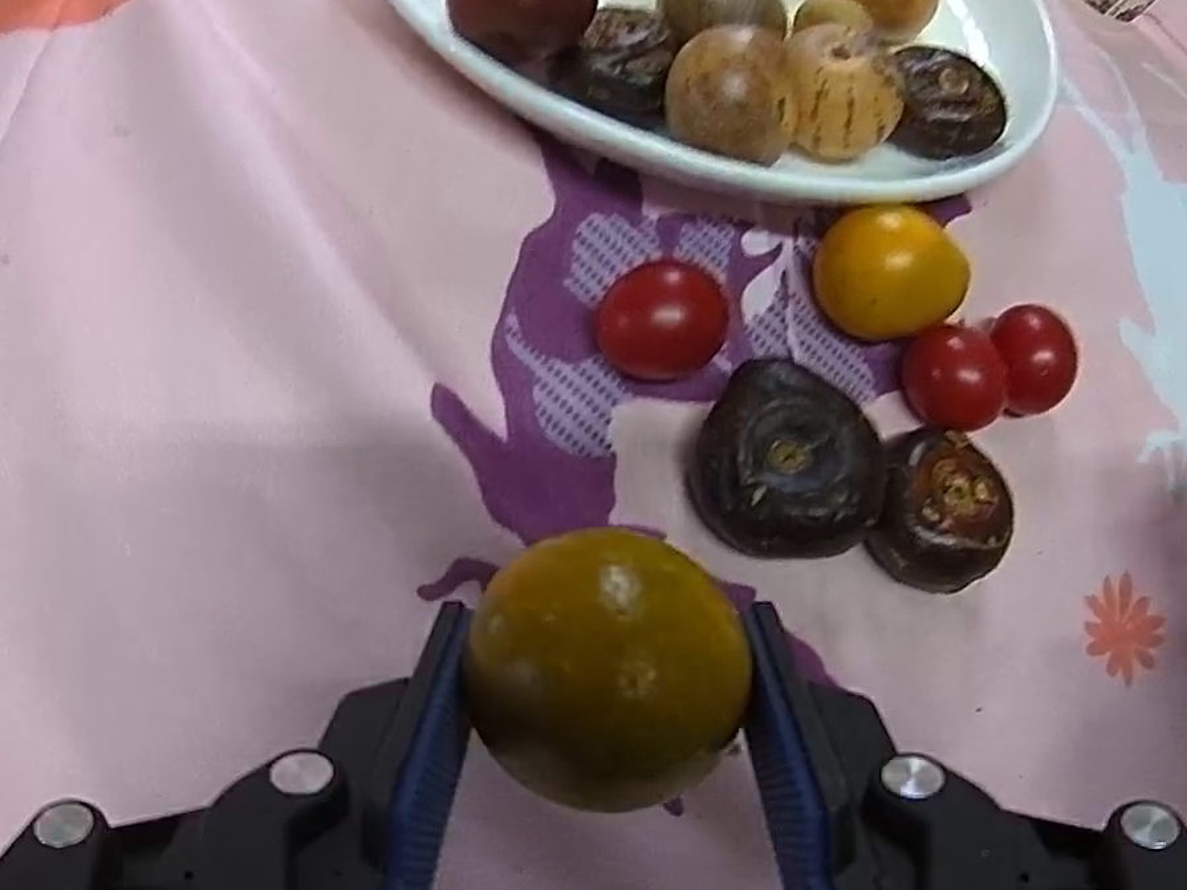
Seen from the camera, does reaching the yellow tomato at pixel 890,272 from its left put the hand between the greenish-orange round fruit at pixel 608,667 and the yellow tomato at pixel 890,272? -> yes
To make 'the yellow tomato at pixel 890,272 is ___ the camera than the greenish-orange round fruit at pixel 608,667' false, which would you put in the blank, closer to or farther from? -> closer to
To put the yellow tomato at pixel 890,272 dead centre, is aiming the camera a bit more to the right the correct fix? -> yes
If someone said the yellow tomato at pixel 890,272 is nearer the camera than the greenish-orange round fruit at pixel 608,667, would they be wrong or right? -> wrong
